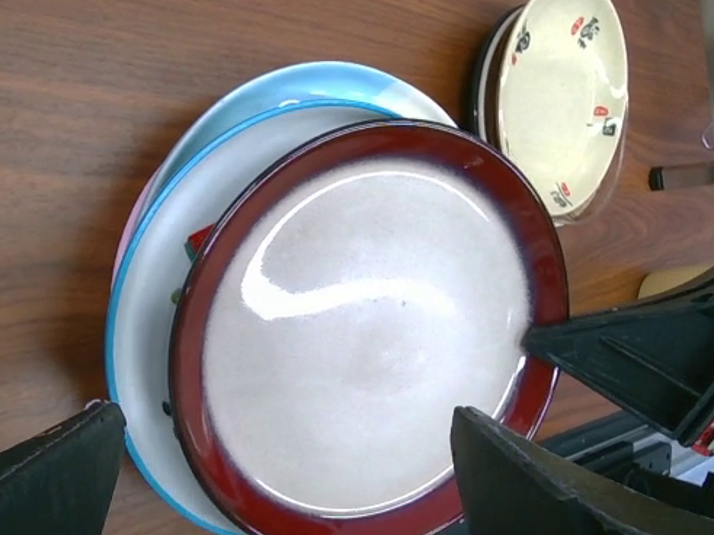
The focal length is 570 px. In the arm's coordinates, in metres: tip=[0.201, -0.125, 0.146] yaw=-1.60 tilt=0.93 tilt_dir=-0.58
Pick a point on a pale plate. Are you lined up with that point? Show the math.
Pale plate: at (564, 61)
Spot straight below the gripper: (176, 371)
Error right in the picture ≈ 0.298 m
Error up in the picture ≈ 0.185 m
Picture right, in the arm's axes = (cos(yaw), sin(yaw)) = (cos(-1.60), sin(-1.60)) = (-0.029, -1.000)
Picture up, in the arm's axes = (-sin(yaw), cos(yaw)) = (1.000, -0.029)
Move = error right × picture right + error up × picture up = 0.298 × (-0.029, -1.000) + 0.185 × (1.000, -0.029) = (0.176, -0.303) m
Goal = tip + move = (0.201, -0.125) + (0.176, -0.303) = (0.377, -0.428) m
Distance to move = √(0.176² + (-0.303)²) = 0.350 m
Lined up (within 0.02 m)? 0.350 ≥ 0.02, so no
